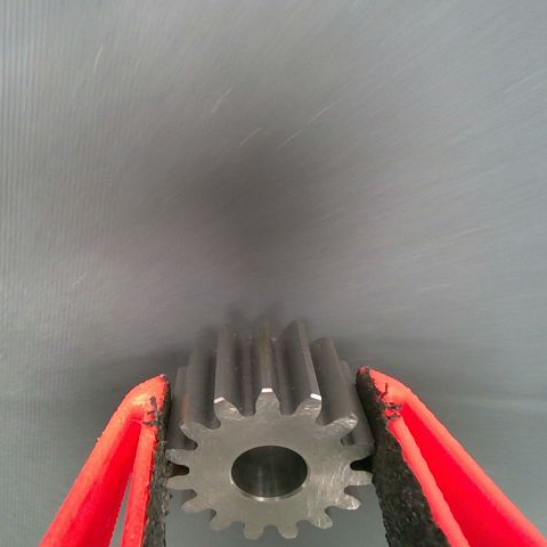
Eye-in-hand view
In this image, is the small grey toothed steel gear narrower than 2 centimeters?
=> No.
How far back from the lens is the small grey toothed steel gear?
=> ~7.8 centimeters.
